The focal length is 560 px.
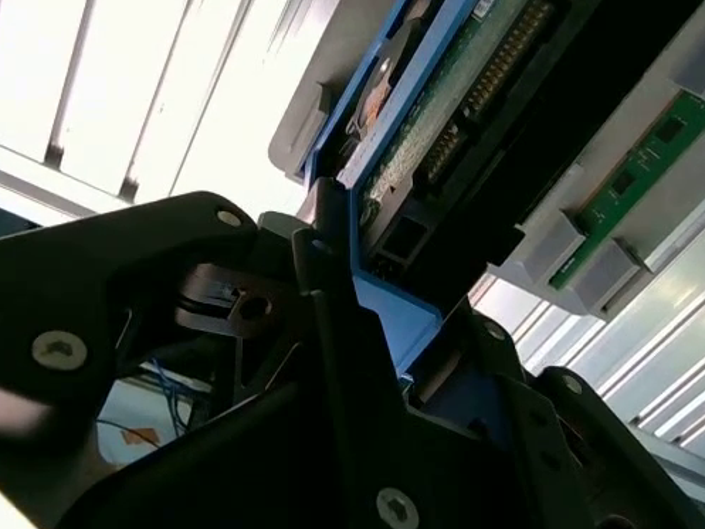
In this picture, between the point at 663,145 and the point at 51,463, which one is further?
the point at 663,145

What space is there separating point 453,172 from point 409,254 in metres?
0.019

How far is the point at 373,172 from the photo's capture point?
0.140 meters

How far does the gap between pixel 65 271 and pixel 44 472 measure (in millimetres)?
28

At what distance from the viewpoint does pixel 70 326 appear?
0.071 m

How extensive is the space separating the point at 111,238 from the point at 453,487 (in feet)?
0.212

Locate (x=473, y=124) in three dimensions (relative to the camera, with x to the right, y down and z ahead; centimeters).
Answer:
(2.1, -2.5, 10.1)

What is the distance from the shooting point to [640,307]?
0.335m

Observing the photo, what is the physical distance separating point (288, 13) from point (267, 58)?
22 millimetres

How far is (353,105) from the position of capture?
0.694 ft

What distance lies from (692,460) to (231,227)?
1.397 feet

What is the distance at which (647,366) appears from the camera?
1.177 feet

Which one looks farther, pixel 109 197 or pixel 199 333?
pixel 109 197

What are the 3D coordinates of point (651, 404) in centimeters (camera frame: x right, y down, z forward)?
(20.0, 9.4, 37.8)

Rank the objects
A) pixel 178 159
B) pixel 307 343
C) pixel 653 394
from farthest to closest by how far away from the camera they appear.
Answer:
pixel 653 394
pixel 178 159
pixel 307 343

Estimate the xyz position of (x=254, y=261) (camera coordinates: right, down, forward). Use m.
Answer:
(-0.019, -0.001, 0.110)

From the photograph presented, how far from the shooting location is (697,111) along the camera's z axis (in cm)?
24.9

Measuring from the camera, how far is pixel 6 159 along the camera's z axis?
0.281 meters

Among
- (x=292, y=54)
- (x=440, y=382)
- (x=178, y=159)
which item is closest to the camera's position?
(x=440, y=382)

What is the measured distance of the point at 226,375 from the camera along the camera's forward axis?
0.357ft

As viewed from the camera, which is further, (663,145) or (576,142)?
(663,145)

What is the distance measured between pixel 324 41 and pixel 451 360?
7.03 inches

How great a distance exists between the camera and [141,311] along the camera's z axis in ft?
0.315
